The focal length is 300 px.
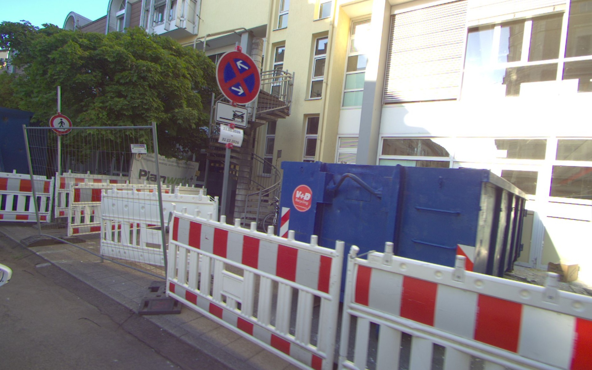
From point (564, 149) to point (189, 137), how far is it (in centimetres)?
1180

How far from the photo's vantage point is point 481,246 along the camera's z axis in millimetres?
2702

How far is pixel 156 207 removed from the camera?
4274 millimetres

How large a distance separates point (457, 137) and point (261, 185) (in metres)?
6.99

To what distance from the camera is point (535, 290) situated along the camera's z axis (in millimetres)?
5962

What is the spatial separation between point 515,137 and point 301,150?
6.53 m

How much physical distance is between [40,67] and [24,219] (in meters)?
3.45

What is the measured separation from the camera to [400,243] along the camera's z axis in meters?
3.11

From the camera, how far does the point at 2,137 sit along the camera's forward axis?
7489 mm

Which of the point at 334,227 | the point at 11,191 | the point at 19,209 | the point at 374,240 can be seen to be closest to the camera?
the point at 374,240

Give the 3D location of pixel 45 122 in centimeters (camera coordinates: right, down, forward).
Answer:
(-673, -181, 812)

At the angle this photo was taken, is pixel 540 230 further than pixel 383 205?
Yes

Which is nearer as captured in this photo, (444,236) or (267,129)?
(444,236)

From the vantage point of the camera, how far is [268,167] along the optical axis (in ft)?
41.8

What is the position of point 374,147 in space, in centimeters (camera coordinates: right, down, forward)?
(259, -149, 1023)

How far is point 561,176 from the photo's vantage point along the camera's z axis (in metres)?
15.0

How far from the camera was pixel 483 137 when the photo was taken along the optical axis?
8815 millimetres

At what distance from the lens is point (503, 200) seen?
3617 mm

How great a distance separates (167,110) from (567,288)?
33.9 ft

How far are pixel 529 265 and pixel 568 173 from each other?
8799 mm

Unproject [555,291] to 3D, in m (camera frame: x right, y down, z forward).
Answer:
(5.19, 1.89, 6.12)

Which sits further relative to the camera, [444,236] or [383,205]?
[383,205]

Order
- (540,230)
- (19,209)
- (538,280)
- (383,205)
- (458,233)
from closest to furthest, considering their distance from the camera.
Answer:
1. (458,233)
2. (383,205)
3. (538,280)
4. (540,230)
5. (19,209)
